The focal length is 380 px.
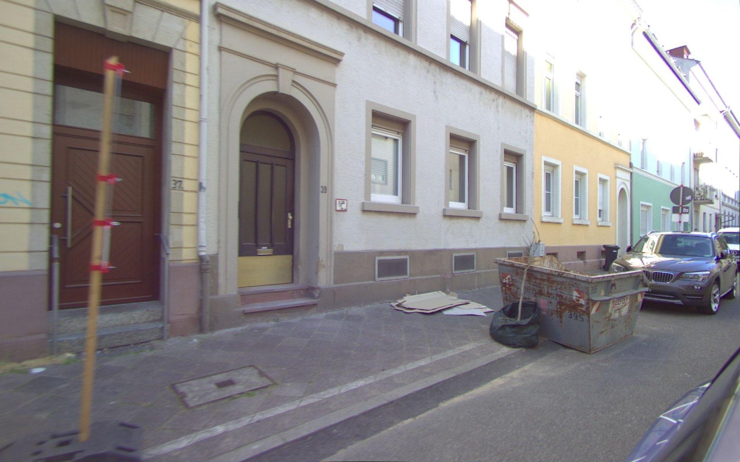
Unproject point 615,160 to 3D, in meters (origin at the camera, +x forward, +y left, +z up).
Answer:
(15.47, -10.13, 2.57)

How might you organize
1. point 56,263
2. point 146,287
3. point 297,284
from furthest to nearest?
point 297,284
point 146,287
point 56,263

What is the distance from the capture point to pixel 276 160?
6272 millimetres

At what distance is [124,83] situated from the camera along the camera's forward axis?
2.17 m

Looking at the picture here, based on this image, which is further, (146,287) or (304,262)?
(304,262)

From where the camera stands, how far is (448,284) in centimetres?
823

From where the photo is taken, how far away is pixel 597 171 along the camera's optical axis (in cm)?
1421

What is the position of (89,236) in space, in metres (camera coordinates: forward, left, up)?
(4.77, 3.43, -0.11)

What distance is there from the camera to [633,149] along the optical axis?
16.9m

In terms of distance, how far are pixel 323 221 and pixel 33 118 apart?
3701 mm

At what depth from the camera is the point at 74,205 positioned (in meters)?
4.41

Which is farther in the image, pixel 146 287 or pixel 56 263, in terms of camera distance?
pixel 146 287

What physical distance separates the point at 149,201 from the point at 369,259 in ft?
11.5

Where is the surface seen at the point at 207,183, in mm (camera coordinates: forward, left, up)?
(5052, 2087, 546)

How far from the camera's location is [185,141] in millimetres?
4878

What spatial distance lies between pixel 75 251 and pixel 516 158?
10047 millimetres

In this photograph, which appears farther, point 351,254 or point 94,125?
point 351,254

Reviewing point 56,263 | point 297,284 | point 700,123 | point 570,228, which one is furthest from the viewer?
point 700,123

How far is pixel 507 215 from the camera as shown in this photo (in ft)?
32.5

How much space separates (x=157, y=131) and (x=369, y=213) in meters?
3.51

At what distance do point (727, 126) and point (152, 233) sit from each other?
47215 mm

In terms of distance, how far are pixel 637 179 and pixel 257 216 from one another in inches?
709

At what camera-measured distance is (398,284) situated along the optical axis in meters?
7.23
